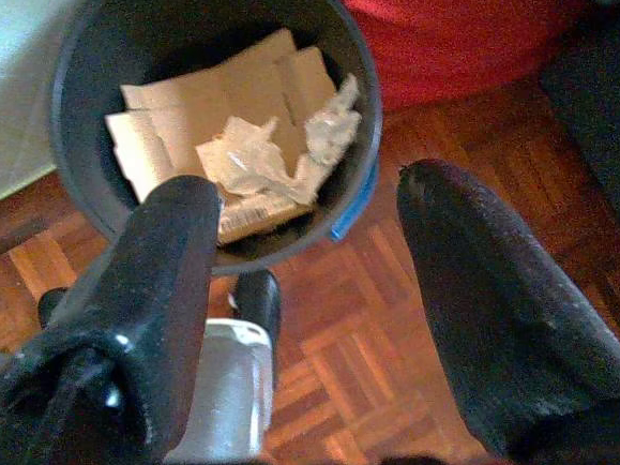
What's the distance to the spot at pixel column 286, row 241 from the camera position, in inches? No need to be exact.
Depth: 15 in.
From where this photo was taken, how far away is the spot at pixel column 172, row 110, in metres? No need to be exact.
I'd say 0.44 m.
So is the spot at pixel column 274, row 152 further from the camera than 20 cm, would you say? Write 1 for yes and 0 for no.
1
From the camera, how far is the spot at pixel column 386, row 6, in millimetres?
Roughly 349 mm.
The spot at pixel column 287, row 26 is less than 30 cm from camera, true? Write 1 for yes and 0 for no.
0
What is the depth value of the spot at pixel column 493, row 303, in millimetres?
Estimated at 63 mm.
